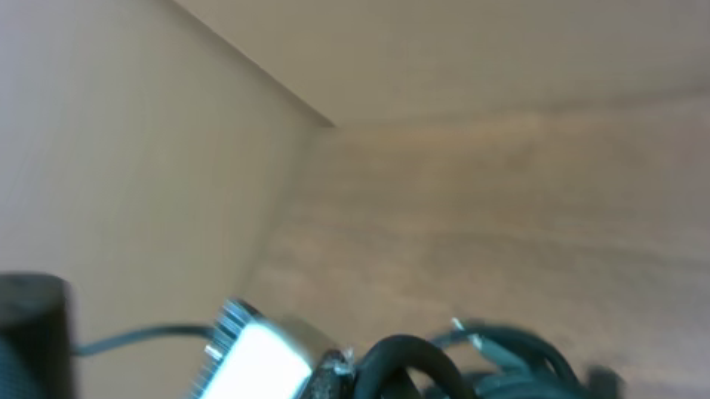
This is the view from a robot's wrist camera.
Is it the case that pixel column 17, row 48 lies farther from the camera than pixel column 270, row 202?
no
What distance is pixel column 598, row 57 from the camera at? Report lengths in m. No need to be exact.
about 0.45 meters
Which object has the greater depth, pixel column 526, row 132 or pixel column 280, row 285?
pixel column 280, row 285
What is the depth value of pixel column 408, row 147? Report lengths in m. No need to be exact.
about 0.71 meters
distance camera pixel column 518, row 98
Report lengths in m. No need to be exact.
about 0.57 meters
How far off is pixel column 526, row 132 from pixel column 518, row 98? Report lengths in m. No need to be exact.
about 0.05 meters
